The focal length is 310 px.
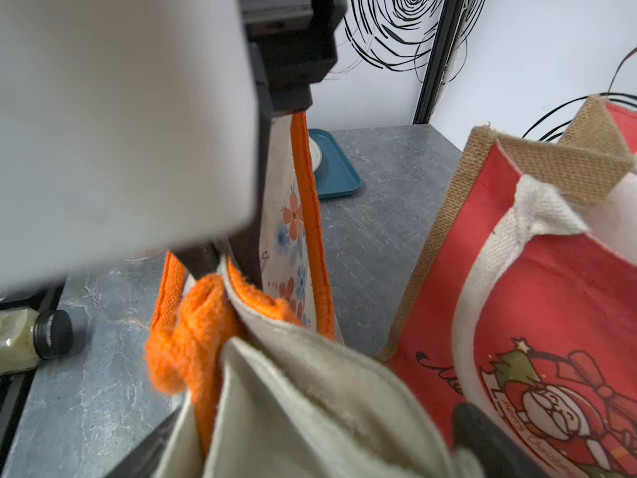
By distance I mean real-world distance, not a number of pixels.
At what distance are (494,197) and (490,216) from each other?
0.039ft

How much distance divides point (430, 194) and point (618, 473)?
438mm

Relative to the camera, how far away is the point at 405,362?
304 mm

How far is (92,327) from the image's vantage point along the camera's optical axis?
0.335 meters

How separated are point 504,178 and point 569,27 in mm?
533

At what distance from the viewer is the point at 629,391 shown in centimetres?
15.5

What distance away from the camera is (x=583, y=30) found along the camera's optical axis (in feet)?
1.550

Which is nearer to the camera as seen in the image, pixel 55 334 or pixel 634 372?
pixel 634 372

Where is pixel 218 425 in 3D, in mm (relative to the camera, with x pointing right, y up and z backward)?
(-22, -39, -69)

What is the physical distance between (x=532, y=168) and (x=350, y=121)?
639mm

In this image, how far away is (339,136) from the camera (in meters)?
0.687

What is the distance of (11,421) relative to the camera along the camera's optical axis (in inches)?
10.64

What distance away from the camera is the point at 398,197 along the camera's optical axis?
0.542 meters

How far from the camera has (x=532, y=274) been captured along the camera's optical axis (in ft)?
0.571

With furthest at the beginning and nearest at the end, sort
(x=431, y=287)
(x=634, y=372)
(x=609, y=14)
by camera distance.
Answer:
(x=609, y=14), (x=431, y=287), (x=634, y=372)

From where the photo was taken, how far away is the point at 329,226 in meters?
0.475

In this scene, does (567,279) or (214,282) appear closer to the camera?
(214,282)

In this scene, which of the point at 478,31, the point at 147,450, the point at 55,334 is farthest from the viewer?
the point at 478,31

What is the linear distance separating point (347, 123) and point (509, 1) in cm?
38.4

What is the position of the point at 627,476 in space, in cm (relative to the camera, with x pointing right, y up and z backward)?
(17.2, -12.3, -16.3)

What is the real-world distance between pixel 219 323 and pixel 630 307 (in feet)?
0.570

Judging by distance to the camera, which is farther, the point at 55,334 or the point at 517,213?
the point at 55,334

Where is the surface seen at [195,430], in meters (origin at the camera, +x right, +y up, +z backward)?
(-0.028, -0.041, -0.071)
